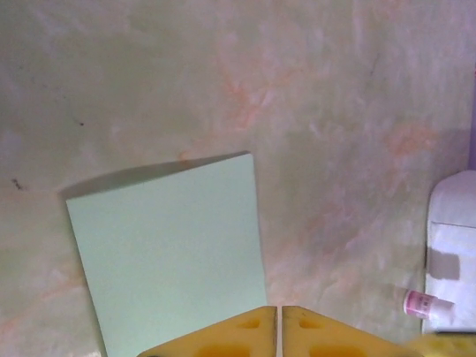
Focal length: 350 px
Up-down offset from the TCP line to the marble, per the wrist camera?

0.02 metres up

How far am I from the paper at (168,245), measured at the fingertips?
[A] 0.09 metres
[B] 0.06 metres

[A]

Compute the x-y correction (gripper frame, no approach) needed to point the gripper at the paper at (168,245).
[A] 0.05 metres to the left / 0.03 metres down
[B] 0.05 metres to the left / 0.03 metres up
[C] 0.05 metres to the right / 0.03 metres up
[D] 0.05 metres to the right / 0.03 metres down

[A]

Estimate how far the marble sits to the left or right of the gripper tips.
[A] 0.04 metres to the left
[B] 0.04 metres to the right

[B]

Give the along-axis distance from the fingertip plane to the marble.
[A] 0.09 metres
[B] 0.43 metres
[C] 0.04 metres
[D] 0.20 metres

[D]

